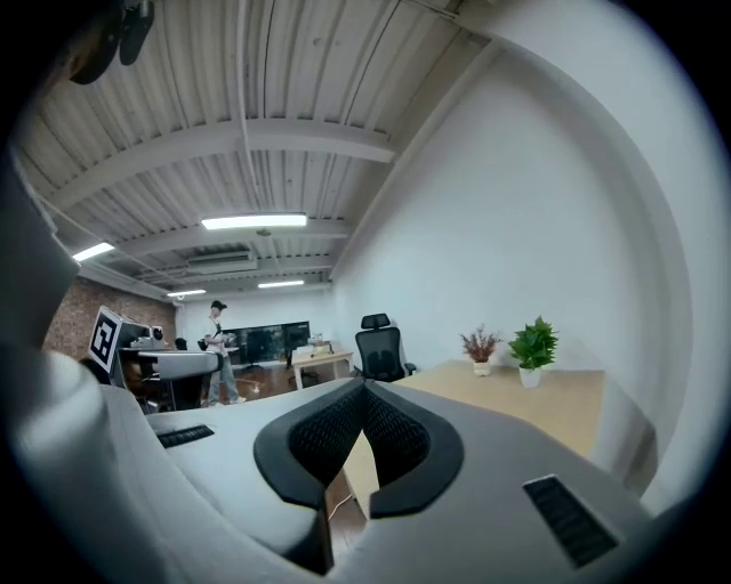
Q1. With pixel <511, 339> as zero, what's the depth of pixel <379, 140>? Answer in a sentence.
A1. Compared with pixel <511, 339>, pixel <379, 140> is farther from the lens by 94 centimetres.

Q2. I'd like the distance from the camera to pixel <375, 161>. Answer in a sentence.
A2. The depth of pixel <375, 161> is 258 centimetres.

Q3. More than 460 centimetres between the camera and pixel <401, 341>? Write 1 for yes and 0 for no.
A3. 0

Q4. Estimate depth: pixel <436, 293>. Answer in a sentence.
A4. Along the camera's viewing axis, pixel <436, 293> is 201 centimetres out.

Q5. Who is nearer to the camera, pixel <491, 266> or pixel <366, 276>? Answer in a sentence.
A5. When pixel <491, 266> and pixel <366, 276> are compared by distance to the camera, the closer is pixel <491, 266>.

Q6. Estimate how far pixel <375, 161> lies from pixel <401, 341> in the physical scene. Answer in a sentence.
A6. The direct distance between pixel <401, 341> and pixel <375, 161> works out to 313 centimetres.

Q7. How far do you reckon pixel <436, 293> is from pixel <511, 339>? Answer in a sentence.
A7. The 3D distance between pixel <436, 293> and pixel <511, 339> comes to 100 centimetres.

